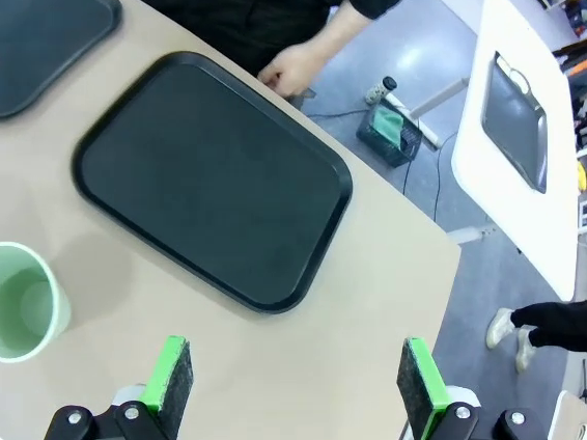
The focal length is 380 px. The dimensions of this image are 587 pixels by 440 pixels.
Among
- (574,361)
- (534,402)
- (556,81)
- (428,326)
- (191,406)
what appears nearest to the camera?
(191,406)

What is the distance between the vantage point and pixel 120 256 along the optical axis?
1.311 ft

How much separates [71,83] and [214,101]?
0.206 meters

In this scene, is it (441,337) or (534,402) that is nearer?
(441,337)

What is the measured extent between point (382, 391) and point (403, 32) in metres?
2.365

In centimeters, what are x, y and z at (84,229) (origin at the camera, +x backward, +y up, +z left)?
(-38.8, -0.9, 24.3)

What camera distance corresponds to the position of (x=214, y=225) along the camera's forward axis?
45.6cm

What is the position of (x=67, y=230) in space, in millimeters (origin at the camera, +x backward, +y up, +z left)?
(-379, -10, 261)

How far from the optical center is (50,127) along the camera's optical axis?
394mm

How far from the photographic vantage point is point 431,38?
7.692ft

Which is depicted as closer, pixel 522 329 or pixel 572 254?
pixel 572 254

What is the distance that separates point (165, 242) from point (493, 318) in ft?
6.525

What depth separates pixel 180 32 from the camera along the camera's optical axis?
1.673 ft

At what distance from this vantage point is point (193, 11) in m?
0.558

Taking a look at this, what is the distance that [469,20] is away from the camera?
8.942 ft

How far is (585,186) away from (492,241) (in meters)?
1.943

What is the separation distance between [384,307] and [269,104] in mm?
345

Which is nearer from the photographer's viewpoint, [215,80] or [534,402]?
[215,80]

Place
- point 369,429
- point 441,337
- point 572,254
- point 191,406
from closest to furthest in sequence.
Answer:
1. point 191,406
2. point 369,429
3. point 572,254
4. point 441,337

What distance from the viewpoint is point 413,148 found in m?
1.792

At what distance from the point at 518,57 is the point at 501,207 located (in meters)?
0.694

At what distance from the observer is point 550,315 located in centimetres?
150.9

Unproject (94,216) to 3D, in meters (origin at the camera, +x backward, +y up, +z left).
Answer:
(-0.398, 0.006, 0.233)
